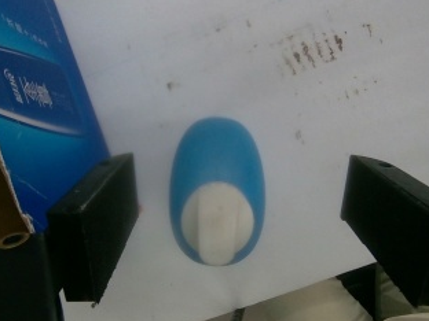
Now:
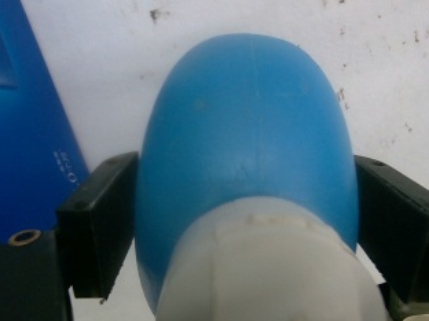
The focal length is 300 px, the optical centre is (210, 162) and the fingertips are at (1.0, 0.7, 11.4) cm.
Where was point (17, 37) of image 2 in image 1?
[83, 104]
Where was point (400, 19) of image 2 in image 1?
[335, 84]
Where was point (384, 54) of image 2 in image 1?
[326, 106]
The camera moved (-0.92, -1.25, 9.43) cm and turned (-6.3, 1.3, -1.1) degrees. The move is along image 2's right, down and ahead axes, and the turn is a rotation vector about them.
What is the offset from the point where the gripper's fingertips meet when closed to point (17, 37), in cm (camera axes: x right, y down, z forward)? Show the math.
Same point in image 1: (83, 104)
Lens distortion: small
With the camera's turn undone = (83, 104) rotated by (6.3, -1.3, 1.1) degrees = (73, 65)
Shift in x = 73 − 17 = 56 px
Pixels from centre = 73 − 210 = -137 px
Depth = (focal length × move right − pixels from centre × move ahead) / shift = (300 × (-0.92) − (-137) × 9.43) / 56 = (-276 − (-1291.91)) / 56 = 1015.91 / 56 = 18.1 cm
Right of the camera ≈ -11.9 cm
Down from the camera ≈ -7.6 cm
From the fingertips = (right, down, depth) − fingertips = (-11.9, -7.6, 18.1) − (1.0, 0.7, 11.4) = (-12.9, -8.3, 6.7) cm
Between the fingers? no
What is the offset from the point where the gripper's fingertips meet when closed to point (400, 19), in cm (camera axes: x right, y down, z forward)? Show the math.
Same point in image 1: (335, 84)
Lens distortion: small
With the camera's turn undone = (335, 84) rotated by (6.3, -1.3, 1.1) degrees = (333, 51)
Shift in x = 333 − 400 = -67 px
Pixels from centre = 333 − 210 = 123 px
Depth = (focal length × move right − pixels from centre × move ahead) / shift = (300 × (-0.92) − 123 × 9.43) / (-67) = (-276 − 1159.89) / (-67) = -1435.89 / (-67) = 21.4 cm
Right of the camera ≈ 13.7 cm
Down from the camera ≈ -10.4 cm
From the fingertips = (right, down, depth) − fingertips = (13.7, -10.4, 21.4) − (1.0, 0.7, 11.4) = (12.7, -11.1, 10.0) cm
Between the fingers? no
